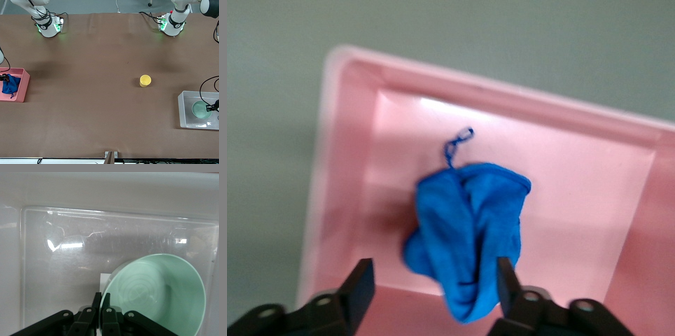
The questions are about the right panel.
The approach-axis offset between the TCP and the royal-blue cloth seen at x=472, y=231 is 9.0 centimeters.
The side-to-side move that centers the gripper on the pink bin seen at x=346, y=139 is 7.3 centimeters left.
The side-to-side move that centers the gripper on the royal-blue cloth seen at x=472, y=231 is 3.0 centimeters right.
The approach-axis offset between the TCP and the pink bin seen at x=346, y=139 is 5.8 centimeters.
